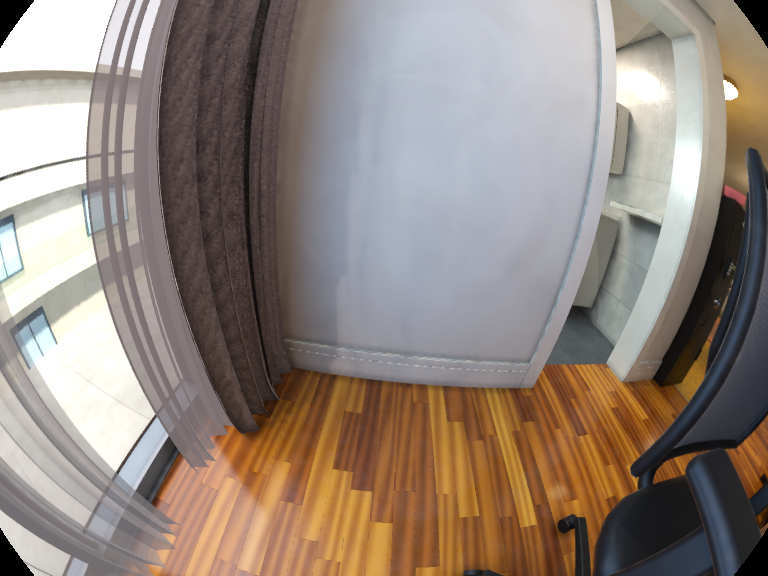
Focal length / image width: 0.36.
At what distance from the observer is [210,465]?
2.014 feet

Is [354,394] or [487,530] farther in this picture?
[354,394]

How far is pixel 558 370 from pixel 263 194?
1583 millimetres

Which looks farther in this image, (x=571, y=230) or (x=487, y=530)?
(x=571, y=230)

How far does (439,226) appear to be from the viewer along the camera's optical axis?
0.840 meters

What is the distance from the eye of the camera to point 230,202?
58.6 centimetres

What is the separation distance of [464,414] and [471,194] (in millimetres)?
811

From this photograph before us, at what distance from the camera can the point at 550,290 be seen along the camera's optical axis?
35.81 inches

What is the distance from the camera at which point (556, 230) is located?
81.2 centimetres

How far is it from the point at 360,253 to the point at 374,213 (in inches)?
5.58

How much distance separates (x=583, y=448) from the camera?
2.502ft

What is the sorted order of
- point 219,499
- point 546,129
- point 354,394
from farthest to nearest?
point 354,394, point 546,129, point 219,499

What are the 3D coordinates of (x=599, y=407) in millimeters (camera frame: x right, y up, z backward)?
(1061, -589, -958)

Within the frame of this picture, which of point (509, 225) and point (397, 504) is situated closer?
point (397, 504)

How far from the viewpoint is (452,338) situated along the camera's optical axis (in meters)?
1.018

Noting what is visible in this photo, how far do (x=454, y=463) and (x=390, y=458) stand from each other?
0.710ft

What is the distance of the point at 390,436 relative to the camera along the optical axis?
85.4cm

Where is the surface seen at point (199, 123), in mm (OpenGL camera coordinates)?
(-380, 339, -400)

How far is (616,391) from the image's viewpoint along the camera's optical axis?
1046 millimetres

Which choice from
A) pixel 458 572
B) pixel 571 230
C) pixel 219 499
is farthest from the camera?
pixel 571 230

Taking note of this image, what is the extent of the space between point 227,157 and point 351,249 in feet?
1.595

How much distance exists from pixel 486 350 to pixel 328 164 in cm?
90.5

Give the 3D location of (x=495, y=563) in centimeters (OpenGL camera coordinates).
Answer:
(30.5, -75.4, -42.5)
